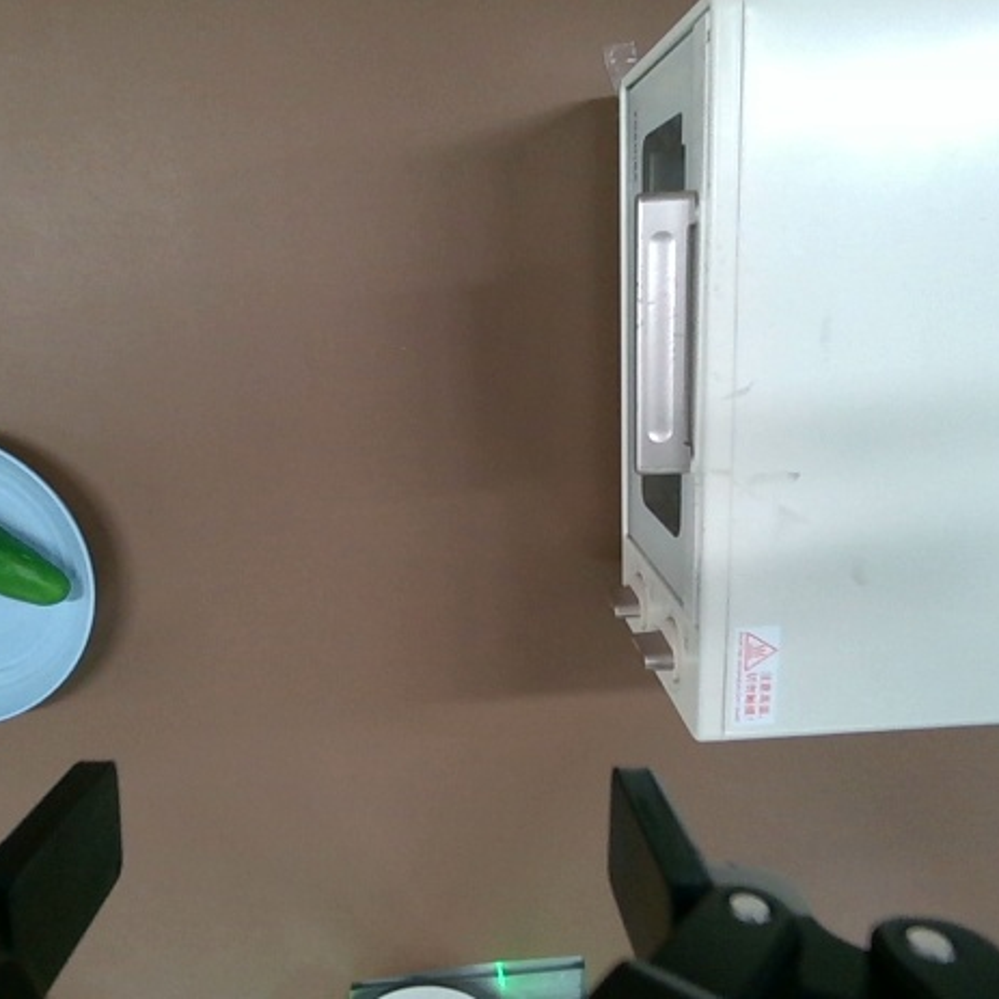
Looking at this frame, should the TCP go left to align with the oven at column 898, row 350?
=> no
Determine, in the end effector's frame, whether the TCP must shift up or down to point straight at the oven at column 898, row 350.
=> up
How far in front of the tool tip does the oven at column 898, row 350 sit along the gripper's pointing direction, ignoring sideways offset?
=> 24.2 cm
